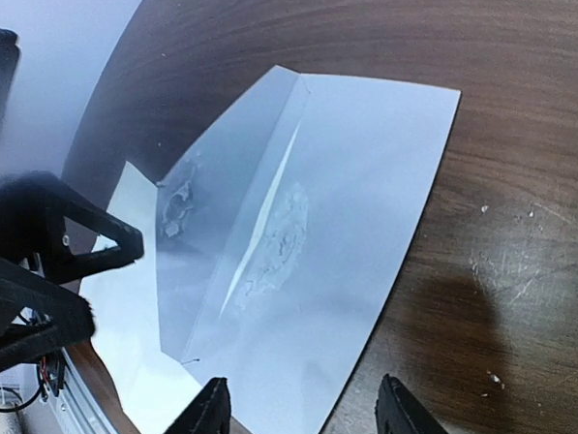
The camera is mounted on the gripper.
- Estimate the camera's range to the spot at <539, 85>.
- Roughly 0.12 metres.
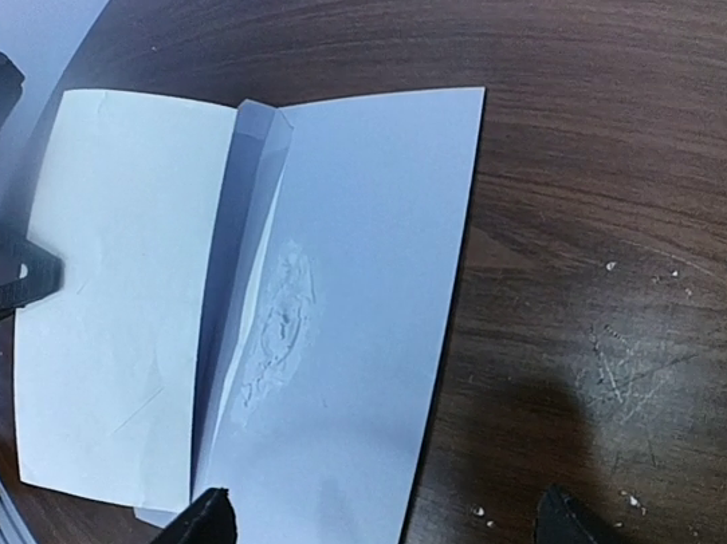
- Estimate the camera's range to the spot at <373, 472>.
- Roughly 0.15 metres.
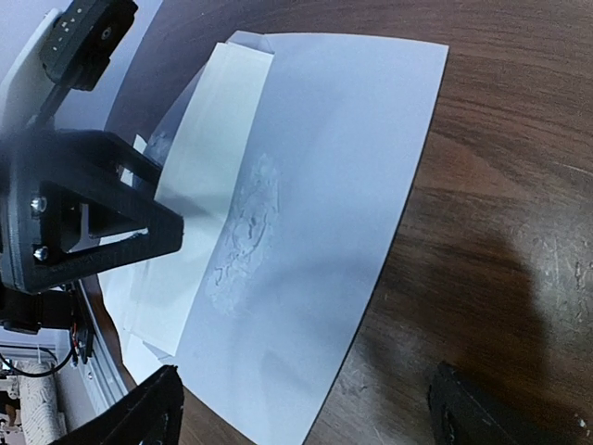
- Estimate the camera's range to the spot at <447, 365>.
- Roughly 0.09 metres.
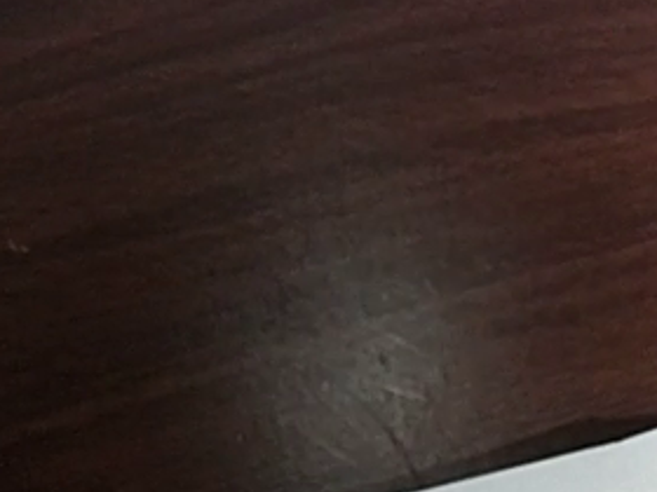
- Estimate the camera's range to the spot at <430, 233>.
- Roughly 0.18 metres.
